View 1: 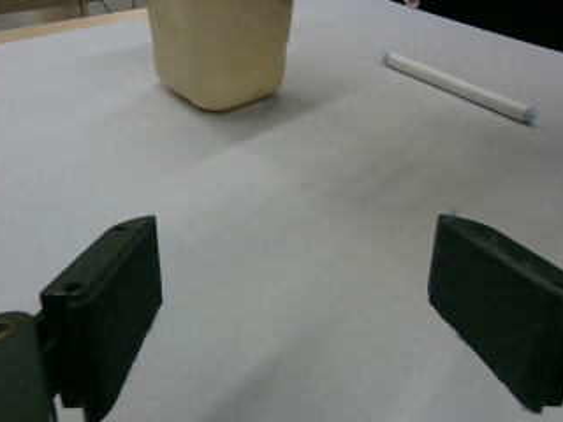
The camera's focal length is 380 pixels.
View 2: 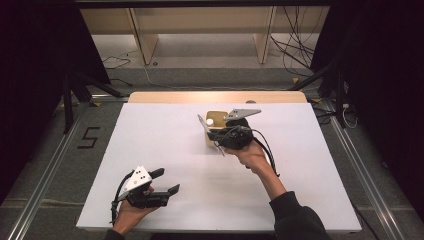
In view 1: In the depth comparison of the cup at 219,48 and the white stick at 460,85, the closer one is the cup.
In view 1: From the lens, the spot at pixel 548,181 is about 267 millimetres away.
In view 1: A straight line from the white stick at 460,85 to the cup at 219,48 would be 226 millimetres long.
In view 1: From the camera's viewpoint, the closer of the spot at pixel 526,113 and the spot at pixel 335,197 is the spot at pixel 335,197.
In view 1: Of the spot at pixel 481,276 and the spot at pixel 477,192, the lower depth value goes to the spot at pixel 481,276.
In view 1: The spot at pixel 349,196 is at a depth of 231 millimetres.
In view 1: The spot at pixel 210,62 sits 248 millimetres from the camera.
